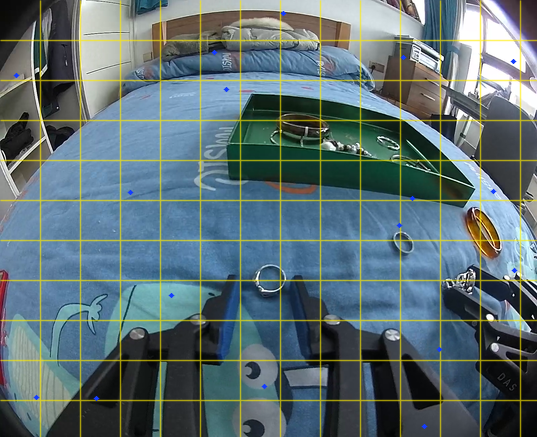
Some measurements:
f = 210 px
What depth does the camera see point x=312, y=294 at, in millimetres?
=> 114 millimeters
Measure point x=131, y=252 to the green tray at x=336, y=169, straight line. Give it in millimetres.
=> 173 millimeters
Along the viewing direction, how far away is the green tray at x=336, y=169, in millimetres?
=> 162 millimeters
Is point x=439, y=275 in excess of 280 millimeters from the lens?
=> no
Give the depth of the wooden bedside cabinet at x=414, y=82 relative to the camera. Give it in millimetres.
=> 1006 millimeters
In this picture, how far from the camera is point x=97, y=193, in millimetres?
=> 164 millimeters
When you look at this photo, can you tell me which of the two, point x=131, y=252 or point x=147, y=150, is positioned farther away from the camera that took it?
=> point x=147, y=150
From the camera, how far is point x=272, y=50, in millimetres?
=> 850 millimeters
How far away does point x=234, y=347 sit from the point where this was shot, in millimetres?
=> 92 millimeters
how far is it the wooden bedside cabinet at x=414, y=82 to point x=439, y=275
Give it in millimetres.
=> 1816 millimeters
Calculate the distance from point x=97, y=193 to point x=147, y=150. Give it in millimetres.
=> 88 millimeters
